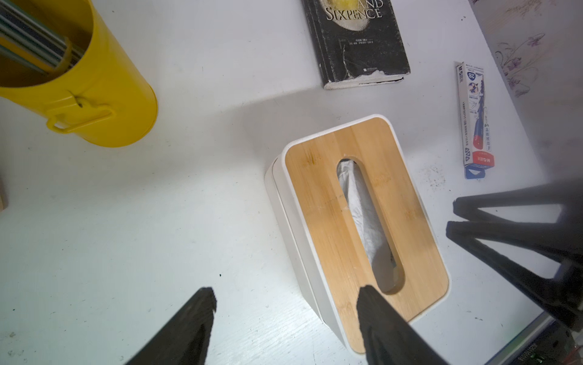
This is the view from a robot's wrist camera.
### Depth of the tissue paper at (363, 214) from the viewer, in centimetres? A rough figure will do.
21 centimetres from the camera.

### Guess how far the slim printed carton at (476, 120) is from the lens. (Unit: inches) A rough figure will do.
The depth is 14 inches.

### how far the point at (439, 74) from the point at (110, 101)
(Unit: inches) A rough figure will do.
Best guess: 19 inches.

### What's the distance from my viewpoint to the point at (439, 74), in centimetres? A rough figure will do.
Estimated at 38 centimetres.

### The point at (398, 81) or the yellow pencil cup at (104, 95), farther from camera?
It would be the point at (398, 81).

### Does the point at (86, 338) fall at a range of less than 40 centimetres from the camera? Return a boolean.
true

